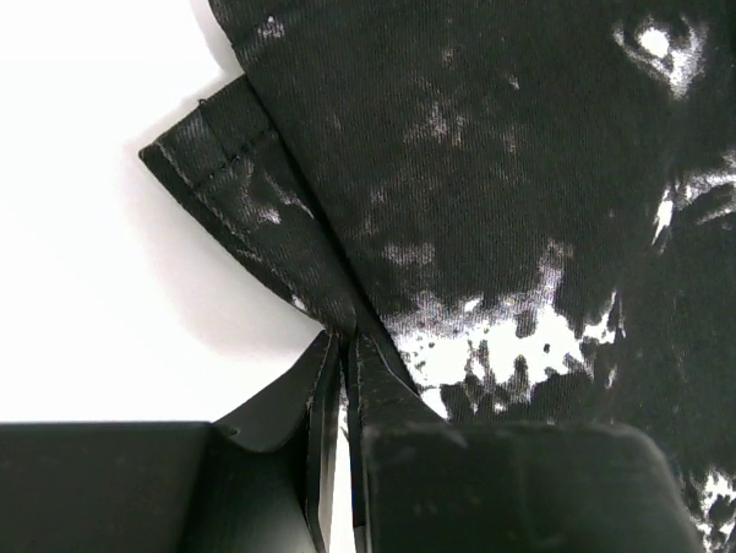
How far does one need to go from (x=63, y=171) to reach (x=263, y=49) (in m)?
0.061

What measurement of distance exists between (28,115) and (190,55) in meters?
0.043

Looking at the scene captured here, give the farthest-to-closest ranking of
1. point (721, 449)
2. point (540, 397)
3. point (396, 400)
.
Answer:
point (721, 449) > point (540, 397) > point (396, 400)

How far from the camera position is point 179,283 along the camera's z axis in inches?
5.37

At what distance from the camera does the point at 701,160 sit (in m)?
0.161

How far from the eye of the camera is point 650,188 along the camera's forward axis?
15.6 centimetres

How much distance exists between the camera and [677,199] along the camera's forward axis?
162 mm

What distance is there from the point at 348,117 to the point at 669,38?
0.101 metres

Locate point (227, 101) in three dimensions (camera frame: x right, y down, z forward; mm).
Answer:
(-36, -45, 122)

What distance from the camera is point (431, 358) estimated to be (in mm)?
150

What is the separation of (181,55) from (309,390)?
91mm

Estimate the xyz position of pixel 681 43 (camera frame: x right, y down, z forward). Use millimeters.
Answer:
(95, -70, 146)

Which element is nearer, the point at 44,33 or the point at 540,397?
the point at 44,33

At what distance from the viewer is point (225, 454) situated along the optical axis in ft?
0.133

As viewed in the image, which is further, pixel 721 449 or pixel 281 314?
pixel 721 449

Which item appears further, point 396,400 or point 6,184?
point 6,184

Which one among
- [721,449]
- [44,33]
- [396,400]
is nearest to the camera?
[396,400]

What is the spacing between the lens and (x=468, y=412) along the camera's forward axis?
0.524 feet

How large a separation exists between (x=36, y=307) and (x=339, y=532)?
0.121 m

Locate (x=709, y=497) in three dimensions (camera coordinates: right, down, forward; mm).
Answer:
(144, 93, 200)

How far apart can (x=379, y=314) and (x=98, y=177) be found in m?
0.085

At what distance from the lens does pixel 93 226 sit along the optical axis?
0.128 metres

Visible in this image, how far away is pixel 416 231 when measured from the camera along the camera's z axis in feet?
0.457
